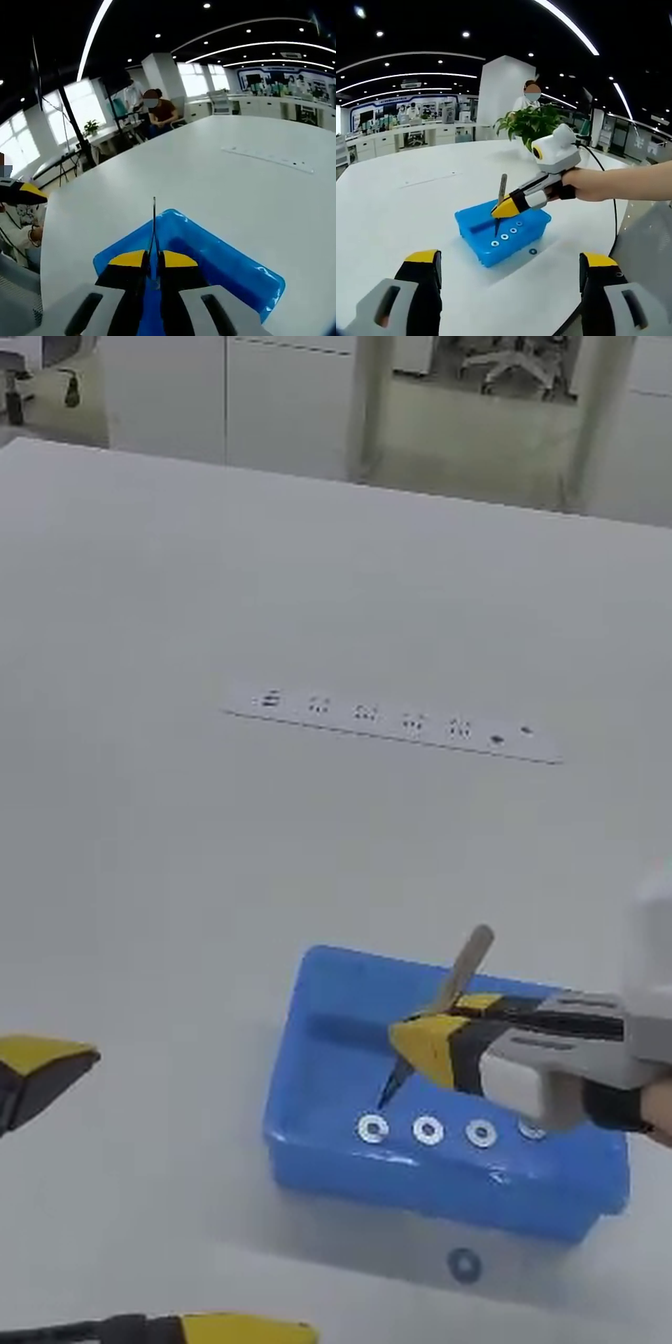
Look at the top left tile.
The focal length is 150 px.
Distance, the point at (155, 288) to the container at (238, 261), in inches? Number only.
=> 4.0
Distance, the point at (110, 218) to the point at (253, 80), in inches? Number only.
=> 220.3
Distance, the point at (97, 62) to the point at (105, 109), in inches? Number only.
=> 59.6
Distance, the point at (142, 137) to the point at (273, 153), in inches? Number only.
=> 86.6
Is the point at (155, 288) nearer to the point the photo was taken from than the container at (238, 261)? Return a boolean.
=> false
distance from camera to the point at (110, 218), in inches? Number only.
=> 10.9
